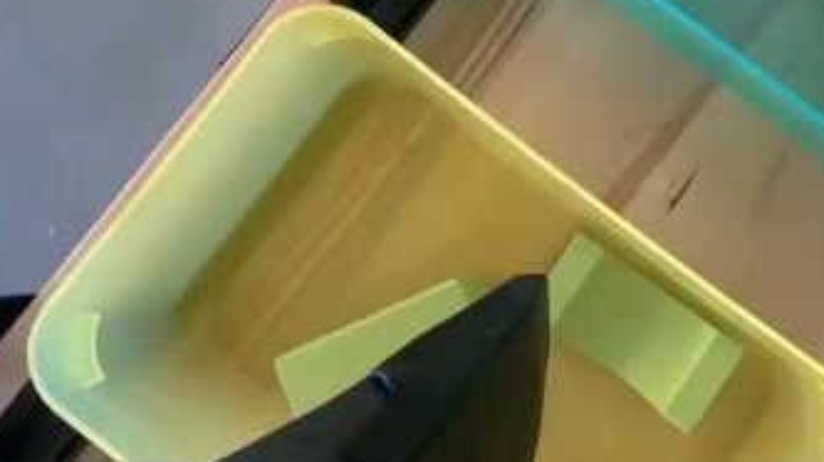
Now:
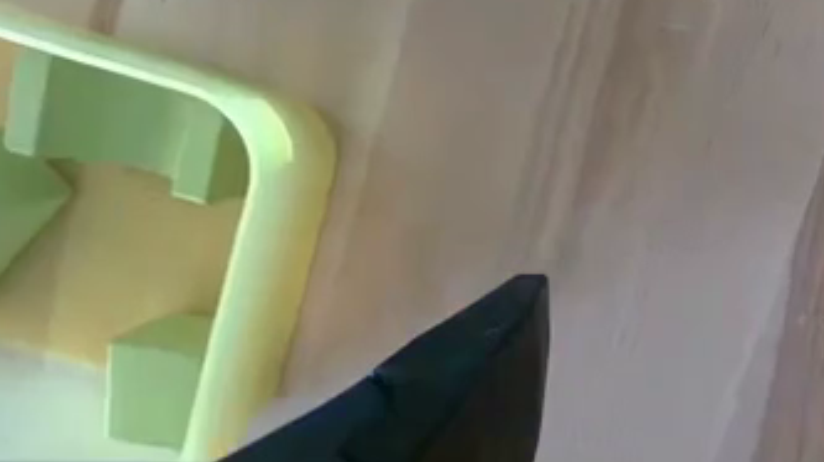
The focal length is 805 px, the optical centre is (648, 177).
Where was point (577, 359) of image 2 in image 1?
out of view
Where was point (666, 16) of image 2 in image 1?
out of view
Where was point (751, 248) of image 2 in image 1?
out of view
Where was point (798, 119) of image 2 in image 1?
out of view
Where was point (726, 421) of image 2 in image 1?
out of view
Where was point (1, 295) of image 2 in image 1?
hidden
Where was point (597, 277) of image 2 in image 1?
out of view
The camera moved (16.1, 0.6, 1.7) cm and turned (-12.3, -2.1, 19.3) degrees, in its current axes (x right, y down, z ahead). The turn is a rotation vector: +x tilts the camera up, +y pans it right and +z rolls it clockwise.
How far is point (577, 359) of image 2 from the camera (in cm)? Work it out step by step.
Match in image 1: out of view, so can't triangulate
Estimated depth: about 25.0 cm
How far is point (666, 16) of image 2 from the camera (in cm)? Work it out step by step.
Match in image 1: out of view, so can't triangulate
Estimated depth: about 23.4 cm
